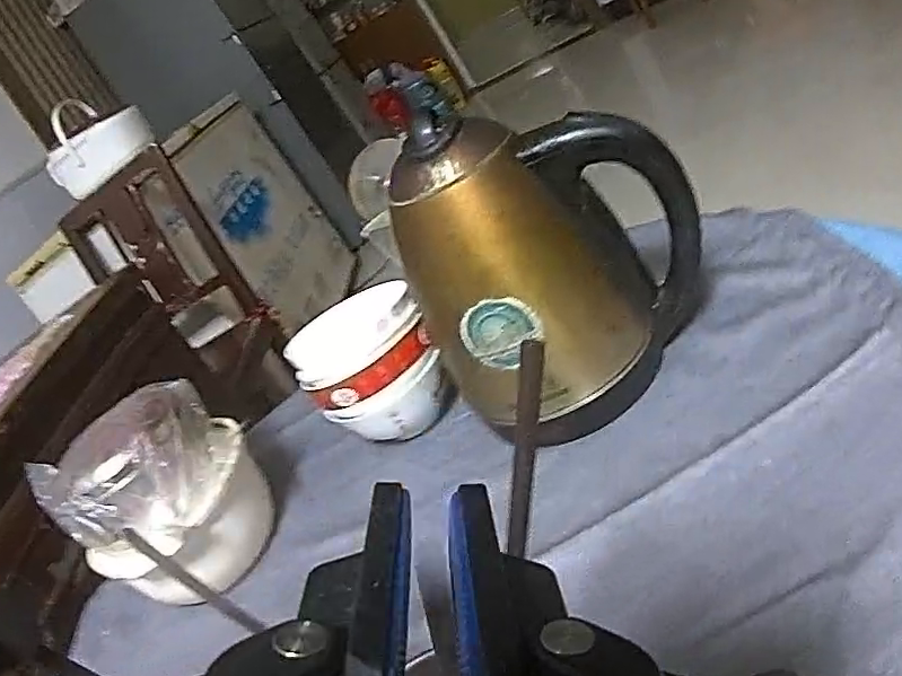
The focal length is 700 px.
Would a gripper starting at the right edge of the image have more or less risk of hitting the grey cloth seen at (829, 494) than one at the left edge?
more

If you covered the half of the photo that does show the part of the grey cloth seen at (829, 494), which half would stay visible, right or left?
left

